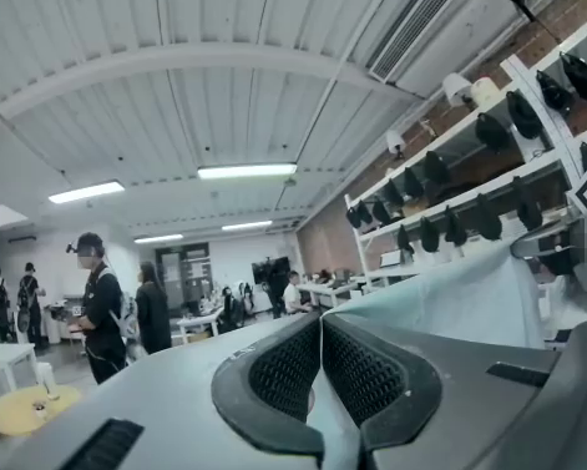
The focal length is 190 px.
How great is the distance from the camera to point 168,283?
16.653 ft

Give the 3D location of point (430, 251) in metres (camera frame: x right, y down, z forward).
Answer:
(0.985, 0.133, 1.160)

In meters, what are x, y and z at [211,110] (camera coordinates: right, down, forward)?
(-0.860, -1.232, 1.622)

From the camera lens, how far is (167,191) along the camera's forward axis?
9.001 ft

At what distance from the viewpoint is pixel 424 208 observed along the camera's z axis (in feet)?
4.208

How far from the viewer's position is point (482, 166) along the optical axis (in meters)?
1.062

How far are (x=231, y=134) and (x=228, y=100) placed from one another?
49.3 centimetres

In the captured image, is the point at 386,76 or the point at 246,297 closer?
the point at 386,76

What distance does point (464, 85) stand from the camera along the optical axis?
67.5cm

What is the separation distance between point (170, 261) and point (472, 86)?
6.772 m

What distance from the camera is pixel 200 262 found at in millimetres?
5166

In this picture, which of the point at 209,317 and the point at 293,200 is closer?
the point at 209,317

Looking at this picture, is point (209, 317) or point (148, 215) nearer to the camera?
point (209, 317)

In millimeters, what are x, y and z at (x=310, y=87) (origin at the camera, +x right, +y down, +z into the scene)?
(140, -1456, 1555)

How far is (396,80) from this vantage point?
1.190m

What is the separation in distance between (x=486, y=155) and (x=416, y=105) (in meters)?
0.936

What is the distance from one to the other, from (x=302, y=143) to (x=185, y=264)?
184.80 inches

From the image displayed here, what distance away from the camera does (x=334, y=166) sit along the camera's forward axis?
10.607ft

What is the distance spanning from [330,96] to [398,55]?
84.4 centimetres

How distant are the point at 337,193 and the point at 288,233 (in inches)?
105.82

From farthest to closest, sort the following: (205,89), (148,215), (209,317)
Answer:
(148,215) → (209,317) → (205,89)

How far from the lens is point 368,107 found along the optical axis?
187.6 cm

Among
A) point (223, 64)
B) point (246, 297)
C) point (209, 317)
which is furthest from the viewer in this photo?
point (246, 297)
